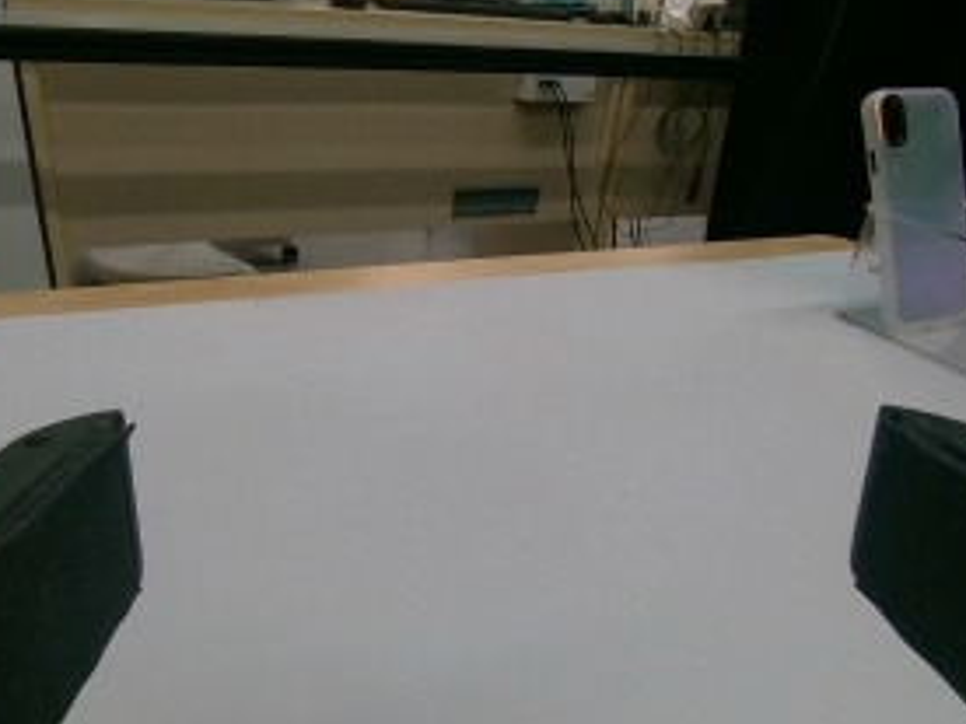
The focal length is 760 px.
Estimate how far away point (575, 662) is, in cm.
22.3
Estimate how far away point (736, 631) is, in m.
0.24
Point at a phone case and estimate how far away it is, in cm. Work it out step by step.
Pixel: (918, 211)
Endpoints: (915, 89), (915, 327)
Size in pixels = 327 - 89 = 238 px
True size ≈ 14.9 cm
Distance from the camera = focal length · true size / size in pixels = 760 · 14.9 / 238 = 47.6 cm
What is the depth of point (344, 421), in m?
0.34
